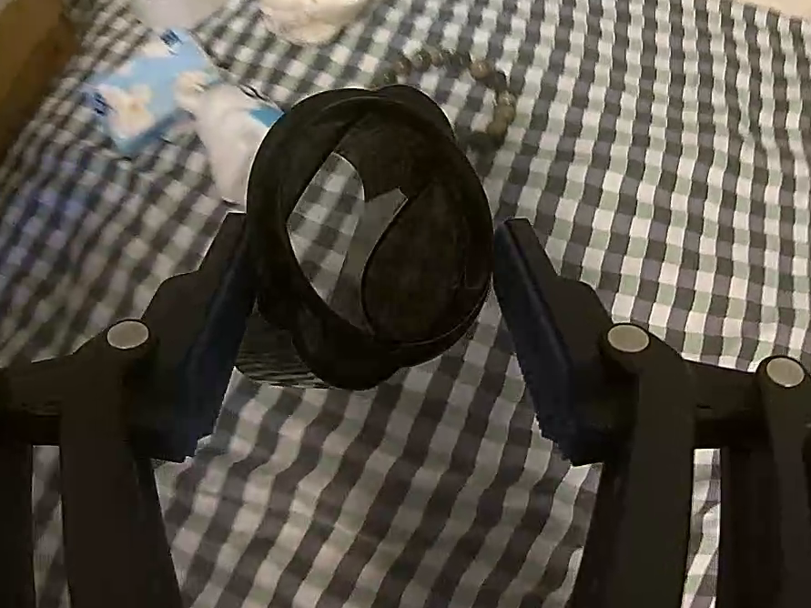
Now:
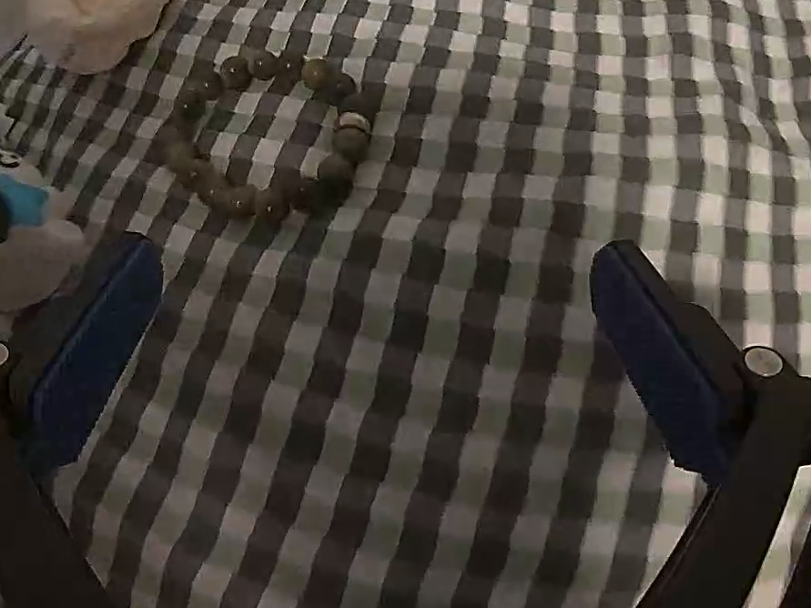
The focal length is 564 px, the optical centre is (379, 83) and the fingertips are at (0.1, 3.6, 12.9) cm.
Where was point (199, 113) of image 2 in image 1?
[395, 83]
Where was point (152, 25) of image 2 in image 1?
[353, 17]
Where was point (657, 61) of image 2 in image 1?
[690, 89]
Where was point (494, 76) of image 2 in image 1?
[591, 85]
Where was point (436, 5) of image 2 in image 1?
[555, 34]
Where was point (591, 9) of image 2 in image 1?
[651, 51]
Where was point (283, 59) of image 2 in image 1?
[455, 55]
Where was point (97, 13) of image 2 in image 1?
[324, 2]
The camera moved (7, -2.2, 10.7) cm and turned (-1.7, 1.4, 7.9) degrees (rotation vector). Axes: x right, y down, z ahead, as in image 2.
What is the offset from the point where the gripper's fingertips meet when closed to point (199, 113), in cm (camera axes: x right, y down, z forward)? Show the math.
Match in image 1: (395, 83)
Lens distortion: small
Without the rotation = (395, 83) rotated by (1.7, -1.4, -7.9) degrees = (380, 65)
Parallax in x = 380 - 199 = 181 px
Pixels from centre = 380 - 379 = 1 px
Depth = (focal length · move right - pixels from centre · move ahead) / parallax = (564 · 7 - 1 · 10.7) / 181 = (3948 - 10.7) / 181 = 3937.3 / 181 = 21.8 cm
Right of the camera ≈ -7.2 cm
Down from the camera ≈ 1.2 cm
From the fingertips = (right, down, depth) - fingertips = (-7.2, 1.2, 21.8) - (0.1, 3.6, 12.9) = (-7.3, -2.4, 8.9) cm
Between the fingers? no
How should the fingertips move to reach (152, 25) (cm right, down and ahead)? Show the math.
Match in image 1: (353, 17)
Lens distortion: too large to triangulate
Depth ≈ 23.0 cm
Right of the camera ≈ -9.9 cm
Down from the camera ≈ -2.5 cm
From the fingertips = (right, down, depth) - fingertips = (-9.9, -2.5, 23.0) - (0.1, 3.6, 12.9) = (-10.0, -6.1, 10.1) cm
Between the fingers? no
